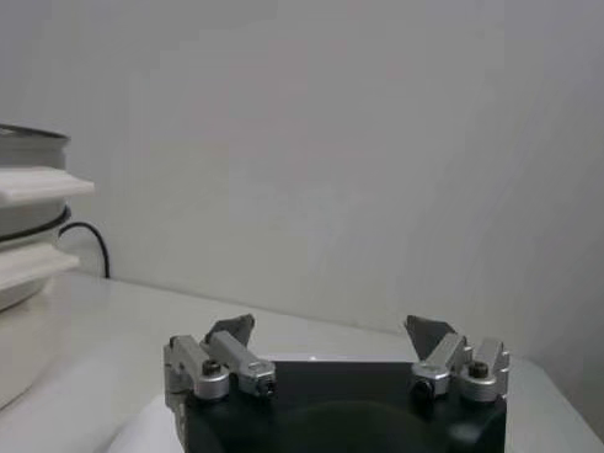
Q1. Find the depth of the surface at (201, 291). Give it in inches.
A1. 24.3 inches

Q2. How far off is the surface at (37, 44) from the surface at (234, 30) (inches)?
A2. 11.9 inches

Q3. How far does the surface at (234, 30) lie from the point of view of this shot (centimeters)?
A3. 54.4 centimeters

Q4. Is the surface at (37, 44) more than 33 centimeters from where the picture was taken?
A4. yep

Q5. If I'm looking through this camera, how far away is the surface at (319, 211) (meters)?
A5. 0.565 meters

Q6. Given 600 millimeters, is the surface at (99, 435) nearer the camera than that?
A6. yep

